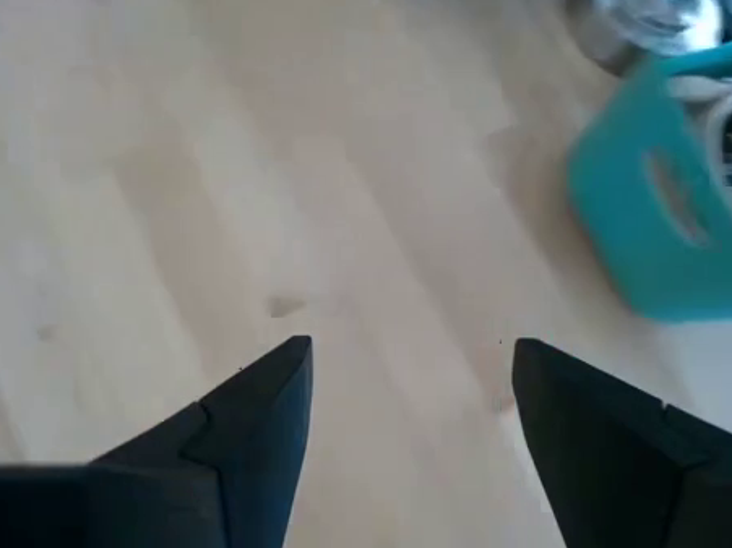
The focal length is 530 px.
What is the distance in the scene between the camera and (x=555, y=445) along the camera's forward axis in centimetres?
8.9

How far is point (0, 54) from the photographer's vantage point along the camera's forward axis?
31.4 cm

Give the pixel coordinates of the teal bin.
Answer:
(731, 192)

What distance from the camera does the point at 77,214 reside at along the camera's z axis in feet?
0.980

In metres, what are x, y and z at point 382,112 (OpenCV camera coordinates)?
(0.011, -0.113, 0.369)

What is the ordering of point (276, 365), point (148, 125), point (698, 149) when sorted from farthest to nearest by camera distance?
point (148, 125) > point (698, 149) > point (276, 365)

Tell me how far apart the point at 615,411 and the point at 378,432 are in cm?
24.4

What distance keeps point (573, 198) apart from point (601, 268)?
54 mm

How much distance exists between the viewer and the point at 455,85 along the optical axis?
0.393m

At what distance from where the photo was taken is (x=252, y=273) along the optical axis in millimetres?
314

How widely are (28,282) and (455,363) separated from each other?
9.70 inches

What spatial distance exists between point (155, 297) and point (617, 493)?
27.2cm

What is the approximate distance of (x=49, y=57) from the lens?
1.053 ft

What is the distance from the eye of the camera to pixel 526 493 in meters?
0.316

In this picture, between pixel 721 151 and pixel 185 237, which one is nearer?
pixel 185 237

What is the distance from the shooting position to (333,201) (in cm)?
34.0

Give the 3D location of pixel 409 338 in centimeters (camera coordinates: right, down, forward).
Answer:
(2.7, 3.9, 32.6)

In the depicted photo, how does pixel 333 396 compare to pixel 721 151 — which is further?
pixel 721 151
